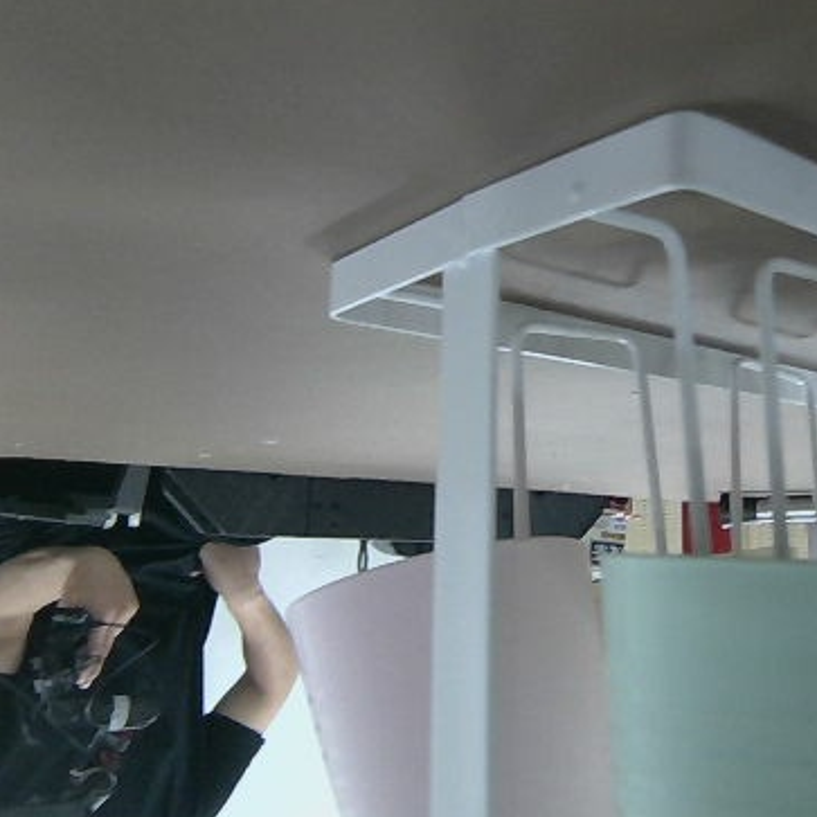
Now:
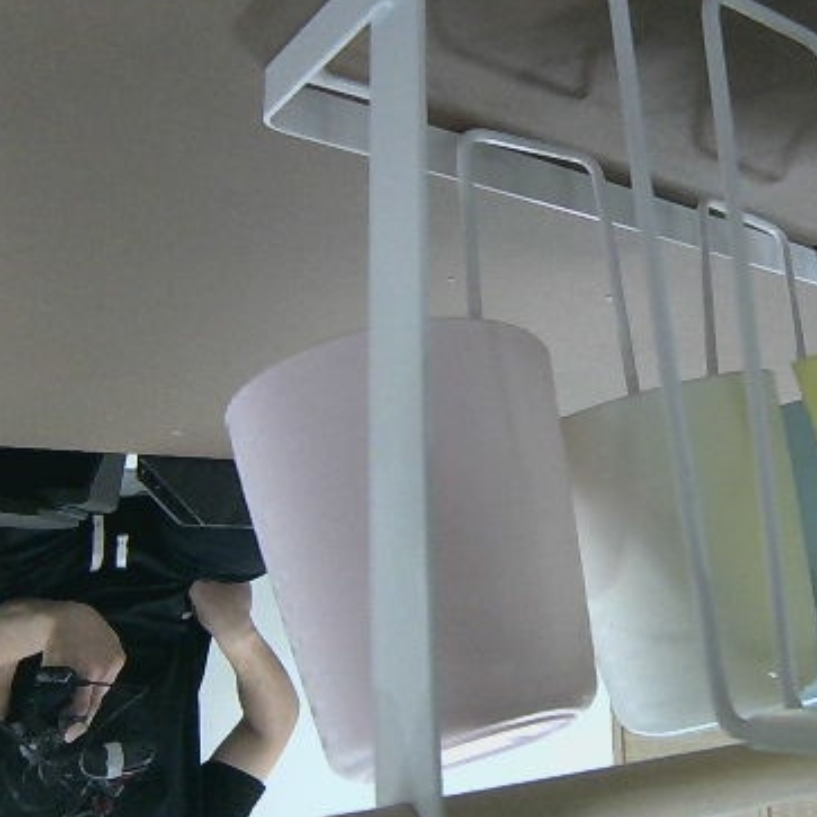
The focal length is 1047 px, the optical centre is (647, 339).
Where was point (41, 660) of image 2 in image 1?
[58, 604]
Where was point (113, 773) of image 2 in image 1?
[120, 725]
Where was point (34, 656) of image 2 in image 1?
[51, 603]
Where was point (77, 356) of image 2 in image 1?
[119, 411]
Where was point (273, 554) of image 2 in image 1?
[328, 754]
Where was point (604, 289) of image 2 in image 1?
[632, 390]
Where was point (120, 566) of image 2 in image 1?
[133, 525]
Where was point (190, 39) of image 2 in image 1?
[264, 245]
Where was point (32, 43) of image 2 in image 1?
[115, 242]
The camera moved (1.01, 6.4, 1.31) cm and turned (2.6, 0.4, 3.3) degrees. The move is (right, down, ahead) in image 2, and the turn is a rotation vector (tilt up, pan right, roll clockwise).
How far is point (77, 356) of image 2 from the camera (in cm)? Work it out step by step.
In image 1: (119, 411)
Lens distortion: small
Without the rotation = (119, 411) rotated by (-2.6, -0.4, -3.3) degrees = (114, 490)
Shift in y = 490 - 356 = 134 px
Pixels from centre = 490 - 339 = 151 px
Depth = (focal length · move down - pixels from centre · move ahead) / shift = (1047 · 6.4 - 151 · 1.31) / 134 = (6700.8 - 197.81) / 134 = 6502.99 / 134 = 48.5 cm
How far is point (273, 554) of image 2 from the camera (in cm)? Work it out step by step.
In image 1: (328, 754)
Lens distortion: small
Without the rotation = (328, 754) rotated by (-2.6, -0.4, -3.3) degrees = (340, 829)
Shift in y = 829 - 554 = 275 px
Pixels from centre = 829 - 339 = 490 px
Depth = (focal length · move down - pixels from centre · move ahead) / shift = (1047 · 6.4 - 490 · 1.31) / 275 = (6700.8 - 641.9) / 275 = 6058.9 / 275 = 22.0 cm
